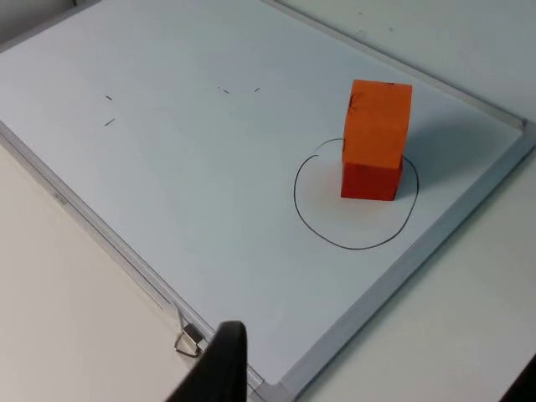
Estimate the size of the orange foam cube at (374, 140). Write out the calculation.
Actual size ≈ 10.8 cm
Edge pixels: (369, 199), (381, 82)
Apparent size = sqrt((381 - 369)^2 + (199 - 82)^2) = 118 px
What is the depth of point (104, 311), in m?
0.44
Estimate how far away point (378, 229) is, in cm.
46.3
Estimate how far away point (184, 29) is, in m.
0.68
